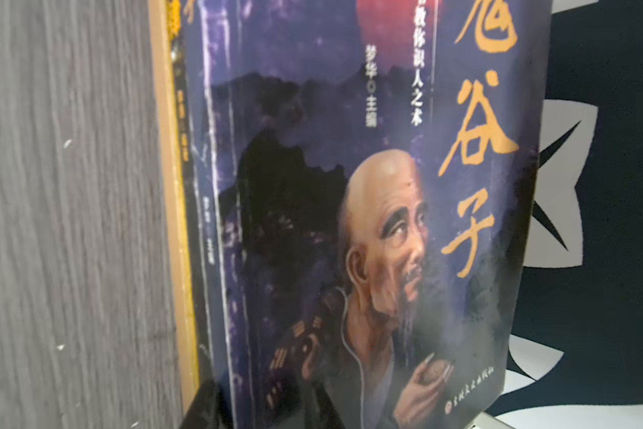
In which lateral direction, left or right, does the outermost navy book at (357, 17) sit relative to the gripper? Right.
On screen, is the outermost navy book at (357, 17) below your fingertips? No.
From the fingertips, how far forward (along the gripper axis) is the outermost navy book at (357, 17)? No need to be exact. 0.04 meters.
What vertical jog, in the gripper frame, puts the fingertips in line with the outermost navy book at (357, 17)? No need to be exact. 0.09 meters up.
